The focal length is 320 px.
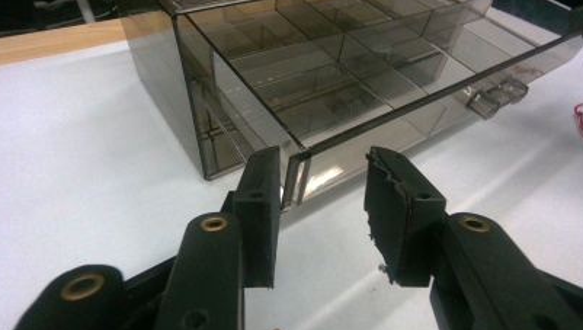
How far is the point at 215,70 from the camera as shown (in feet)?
0.370

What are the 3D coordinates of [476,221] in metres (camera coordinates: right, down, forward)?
(0.040, 0.012, 0.068)

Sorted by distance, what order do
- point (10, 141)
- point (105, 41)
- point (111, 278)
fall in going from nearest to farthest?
point (111, 278), point (10, 141), point (105, 41)

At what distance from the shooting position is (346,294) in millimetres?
159

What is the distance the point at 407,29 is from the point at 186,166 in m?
0.182

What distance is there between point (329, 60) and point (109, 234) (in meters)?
0.159

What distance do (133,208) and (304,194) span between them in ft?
0.429

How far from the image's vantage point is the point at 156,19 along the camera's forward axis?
0.137m

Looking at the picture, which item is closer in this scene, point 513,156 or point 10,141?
point 10,141

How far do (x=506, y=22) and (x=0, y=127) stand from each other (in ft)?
1.175

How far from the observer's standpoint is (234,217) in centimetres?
7.0

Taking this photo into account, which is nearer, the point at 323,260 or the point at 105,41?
the point at 323,260

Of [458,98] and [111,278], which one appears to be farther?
[458,98]

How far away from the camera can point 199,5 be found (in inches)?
4.58

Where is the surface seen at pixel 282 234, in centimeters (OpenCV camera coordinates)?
(-0.5, 3.9, 17.8)

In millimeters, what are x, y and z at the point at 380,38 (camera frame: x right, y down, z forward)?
(60, -86, 213)

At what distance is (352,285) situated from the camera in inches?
6.37

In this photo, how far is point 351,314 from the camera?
0.152 metres

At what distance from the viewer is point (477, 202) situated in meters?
0.204

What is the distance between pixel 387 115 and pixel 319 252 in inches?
3.96

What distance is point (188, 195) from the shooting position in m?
0.191

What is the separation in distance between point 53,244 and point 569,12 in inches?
12.87

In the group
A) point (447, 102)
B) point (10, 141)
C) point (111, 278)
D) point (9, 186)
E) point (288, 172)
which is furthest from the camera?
point (10, 141)
